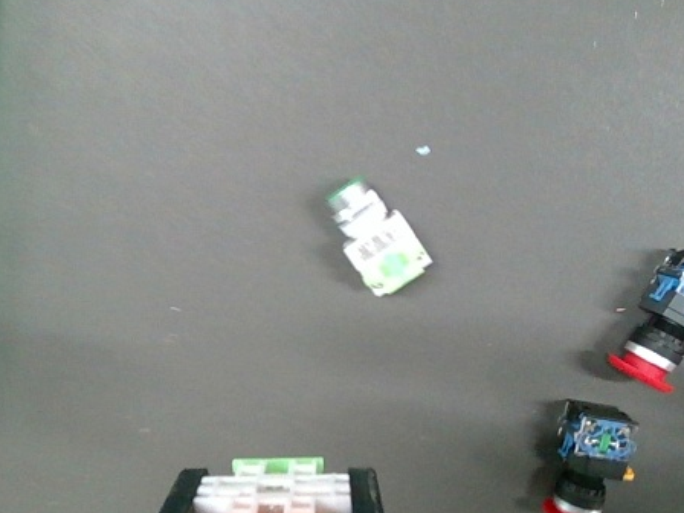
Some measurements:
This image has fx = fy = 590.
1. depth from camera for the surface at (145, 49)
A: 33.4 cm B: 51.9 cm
A
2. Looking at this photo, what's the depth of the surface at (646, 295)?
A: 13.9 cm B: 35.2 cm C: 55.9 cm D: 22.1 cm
B
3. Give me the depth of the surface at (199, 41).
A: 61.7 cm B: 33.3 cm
B
